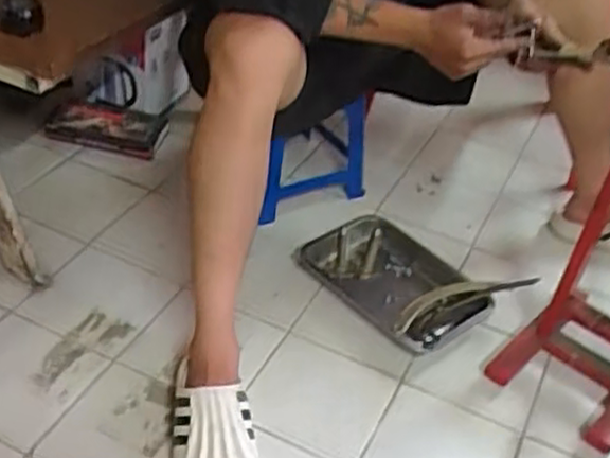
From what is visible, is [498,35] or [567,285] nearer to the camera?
[498,35]

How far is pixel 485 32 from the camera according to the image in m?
0.924

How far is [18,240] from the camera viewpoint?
1.186 m

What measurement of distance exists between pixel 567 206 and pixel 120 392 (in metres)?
0.871

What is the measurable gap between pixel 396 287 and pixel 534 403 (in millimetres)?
294

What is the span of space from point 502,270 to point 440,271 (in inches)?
4.54

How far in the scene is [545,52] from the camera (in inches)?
39.72

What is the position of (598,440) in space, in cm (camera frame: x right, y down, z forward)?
(42.5, 30.6, 113.1)

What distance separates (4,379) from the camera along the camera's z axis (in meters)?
1.102

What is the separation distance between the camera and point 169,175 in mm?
1456

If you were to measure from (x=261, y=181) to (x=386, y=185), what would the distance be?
622 mm

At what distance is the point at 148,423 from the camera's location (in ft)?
3.513

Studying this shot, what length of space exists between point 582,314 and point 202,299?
57.7 centimetres

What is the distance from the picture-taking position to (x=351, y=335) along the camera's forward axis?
1.243m

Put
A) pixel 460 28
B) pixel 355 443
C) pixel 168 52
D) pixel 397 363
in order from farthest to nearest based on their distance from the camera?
pixel 168 52
pixel 397 363
pixel 355 443
pixel 460 28

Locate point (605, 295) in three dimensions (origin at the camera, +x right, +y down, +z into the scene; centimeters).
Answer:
(51.2, 11.3, 134.5)

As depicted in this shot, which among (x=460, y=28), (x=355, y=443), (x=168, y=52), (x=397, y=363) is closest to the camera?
(x=460, y=28)

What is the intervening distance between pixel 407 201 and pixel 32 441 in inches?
31.43

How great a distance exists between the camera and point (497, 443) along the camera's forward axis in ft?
3.700

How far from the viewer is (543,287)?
1.265 m

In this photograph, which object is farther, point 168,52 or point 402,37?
point 168,52

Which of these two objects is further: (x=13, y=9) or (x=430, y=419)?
(x=430, y=419)

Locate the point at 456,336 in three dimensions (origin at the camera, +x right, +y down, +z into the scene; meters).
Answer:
(0.241, 0.171, 1.244)
